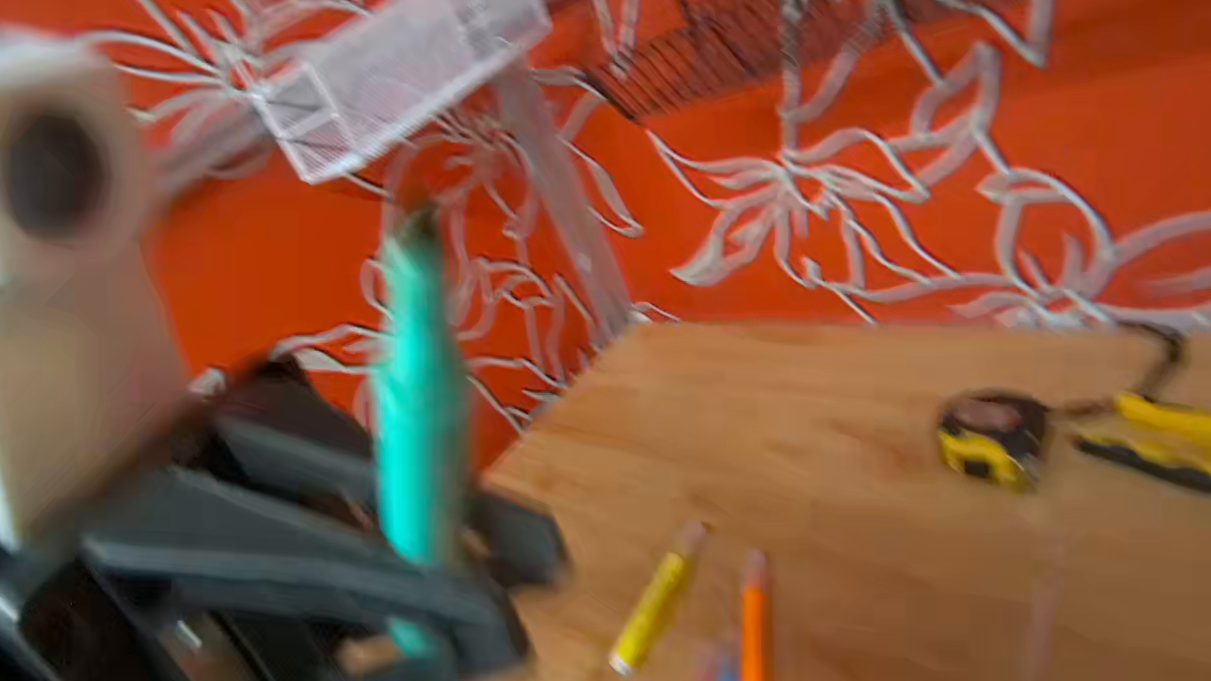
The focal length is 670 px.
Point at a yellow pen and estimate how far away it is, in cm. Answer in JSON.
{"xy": [649, 617], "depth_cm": 50.4}
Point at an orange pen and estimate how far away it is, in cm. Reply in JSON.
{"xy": [756, 609], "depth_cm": 46.2}
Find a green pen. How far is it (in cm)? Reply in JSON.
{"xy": [424, 464], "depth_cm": 10.8}
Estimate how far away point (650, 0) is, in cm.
62.4
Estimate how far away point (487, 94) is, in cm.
80.6
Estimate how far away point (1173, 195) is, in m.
0.461
